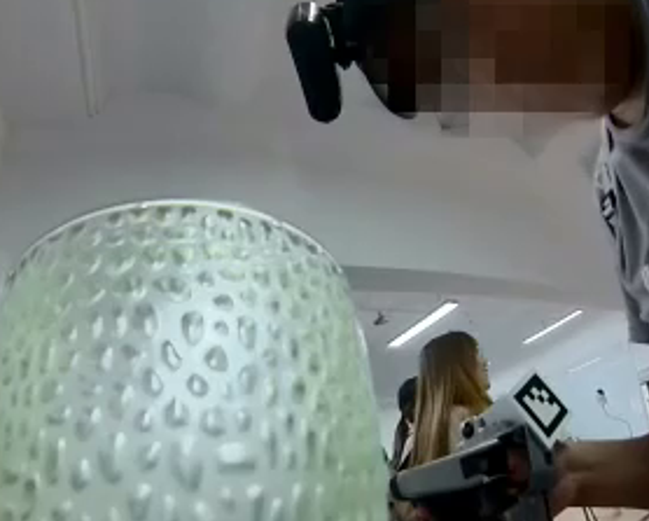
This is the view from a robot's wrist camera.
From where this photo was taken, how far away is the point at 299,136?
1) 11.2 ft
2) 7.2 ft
2
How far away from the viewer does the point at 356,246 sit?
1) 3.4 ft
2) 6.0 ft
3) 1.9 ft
2
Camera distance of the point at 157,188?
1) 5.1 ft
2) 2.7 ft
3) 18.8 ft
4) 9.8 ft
1
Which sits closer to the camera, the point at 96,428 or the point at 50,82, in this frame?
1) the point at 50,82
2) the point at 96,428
2
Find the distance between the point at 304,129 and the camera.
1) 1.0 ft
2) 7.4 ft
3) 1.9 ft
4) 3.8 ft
2
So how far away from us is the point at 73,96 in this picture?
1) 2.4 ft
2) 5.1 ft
2
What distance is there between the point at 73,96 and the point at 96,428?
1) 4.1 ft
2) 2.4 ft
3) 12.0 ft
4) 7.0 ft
4
